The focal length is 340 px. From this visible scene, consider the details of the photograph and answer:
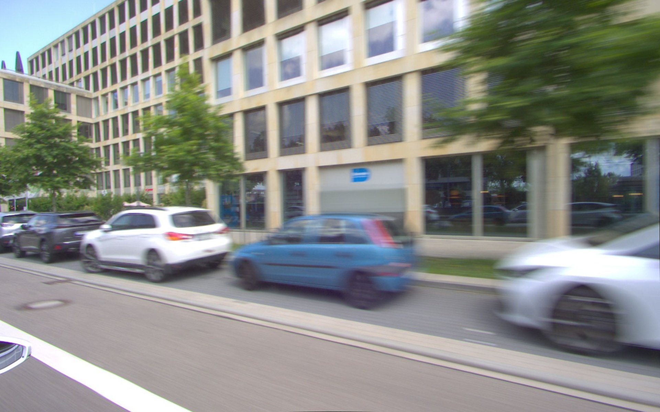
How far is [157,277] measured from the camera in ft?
24.2

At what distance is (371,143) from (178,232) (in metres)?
11.2

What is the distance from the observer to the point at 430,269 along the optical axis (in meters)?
8.64

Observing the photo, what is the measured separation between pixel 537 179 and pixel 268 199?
1373 cm

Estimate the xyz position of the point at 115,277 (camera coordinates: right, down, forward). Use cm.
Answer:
(-514, 149, 806)

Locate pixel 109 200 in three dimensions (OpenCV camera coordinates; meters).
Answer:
(-19.80, -1.01, 30.18)

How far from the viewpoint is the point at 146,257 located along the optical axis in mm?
7681

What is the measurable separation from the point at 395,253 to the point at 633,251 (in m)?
2.64

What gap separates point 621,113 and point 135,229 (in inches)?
395

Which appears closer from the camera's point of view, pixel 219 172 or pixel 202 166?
pixel 202 166

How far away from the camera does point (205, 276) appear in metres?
7.81

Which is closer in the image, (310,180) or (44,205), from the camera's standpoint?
(310,180)

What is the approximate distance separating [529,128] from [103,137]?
59.9 metres

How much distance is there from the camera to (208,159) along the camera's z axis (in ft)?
43.1

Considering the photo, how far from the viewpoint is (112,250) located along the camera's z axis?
26.8 ft

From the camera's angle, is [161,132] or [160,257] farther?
[161,132]

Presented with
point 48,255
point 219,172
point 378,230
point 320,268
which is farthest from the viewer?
point 219,172

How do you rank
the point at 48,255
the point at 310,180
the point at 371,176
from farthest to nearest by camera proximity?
the point at 310,180 > the point at 371,176 > the point at 48,255

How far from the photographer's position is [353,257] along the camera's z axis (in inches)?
201

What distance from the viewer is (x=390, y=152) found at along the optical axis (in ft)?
51.4

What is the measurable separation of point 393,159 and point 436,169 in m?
40.0

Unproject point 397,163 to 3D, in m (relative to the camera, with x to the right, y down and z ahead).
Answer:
(3.15, -2.19, 15.93)

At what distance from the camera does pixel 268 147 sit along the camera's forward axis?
2004 centimetres
